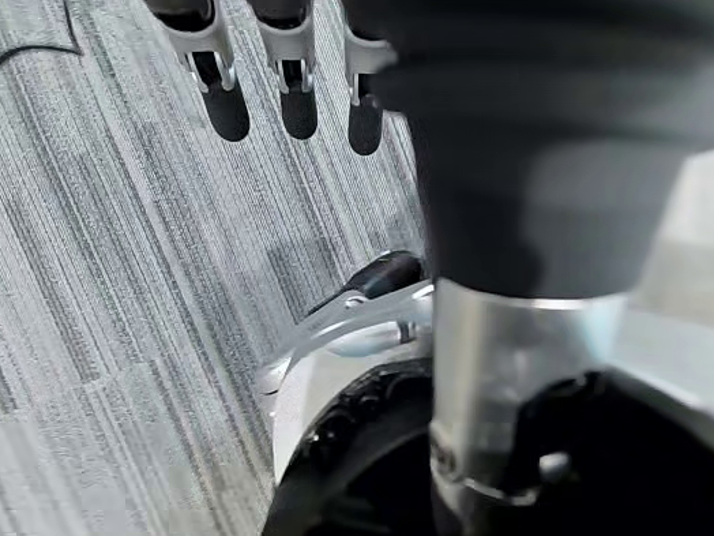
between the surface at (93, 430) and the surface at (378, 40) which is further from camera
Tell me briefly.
The surface at (93, 430) sits farther back.
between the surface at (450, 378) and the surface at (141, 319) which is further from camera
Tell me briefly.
The surface at (141, 319) sits farther back.
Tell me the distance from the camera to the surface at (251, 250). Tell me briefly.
Close to 66.8 cm.
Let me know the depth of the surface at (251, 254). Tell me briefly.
Approximately 66.9 cm.
